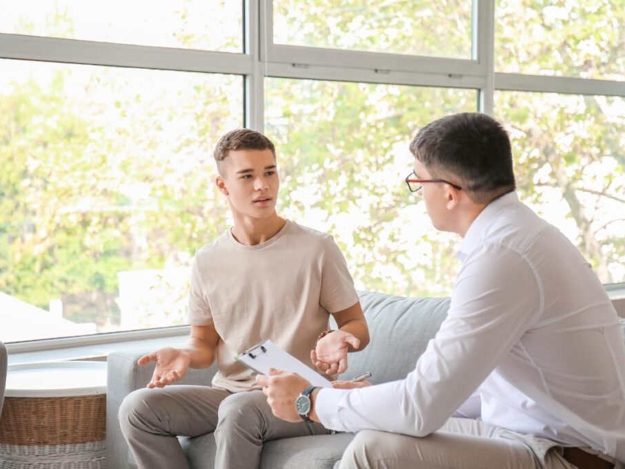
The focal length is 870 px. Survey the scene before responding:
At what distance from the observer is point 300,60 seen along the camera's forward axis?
4107 mm

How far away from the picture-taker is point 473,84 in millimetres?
4726

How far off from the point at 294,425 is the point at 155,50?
1.92 m

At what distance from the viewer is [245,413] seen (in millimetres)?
2395

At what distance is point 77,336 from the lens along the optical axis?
3.67 metres

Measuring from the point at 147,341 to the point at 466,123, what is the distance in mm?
2284

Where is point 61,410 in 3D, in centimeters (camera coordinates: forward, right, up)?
(291, -84, -58)

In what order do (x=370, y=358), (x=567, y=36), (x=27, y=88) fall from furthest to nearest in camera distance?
(x=567, y=36) → (x=27, y=88) → (x=370, y=358)

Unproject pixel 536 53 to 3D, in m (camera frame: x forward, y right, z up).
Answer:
(5.06, 1.30, 1.05)

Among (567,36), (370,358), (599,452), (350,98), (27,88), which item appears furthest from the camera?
(567,36)

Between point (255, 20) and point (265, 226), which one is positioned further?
point (255, 20)

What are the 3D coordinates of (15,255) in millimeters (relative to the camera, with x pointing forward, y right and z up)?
(3504, -1187, -82)

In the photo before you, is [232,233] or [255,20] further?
[255,20]

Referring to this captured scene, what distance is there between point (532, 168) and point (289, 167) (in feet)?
5.54

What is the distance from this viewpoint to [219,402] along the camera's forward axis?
8.71 ft

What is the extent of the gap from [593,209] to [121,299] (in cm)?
309

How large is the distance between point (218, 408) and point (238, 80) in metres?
1.86

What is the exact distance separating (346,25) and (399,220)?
104cm

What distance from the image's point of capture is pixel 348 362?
298 cm

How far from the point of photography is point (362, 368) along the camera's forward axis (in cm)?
292

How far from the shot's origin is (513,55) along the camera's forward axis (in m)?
4.96

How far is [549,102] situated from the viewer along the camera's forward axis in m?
5.15

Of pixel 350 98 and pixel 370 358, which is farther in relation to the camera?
pixel 350 98
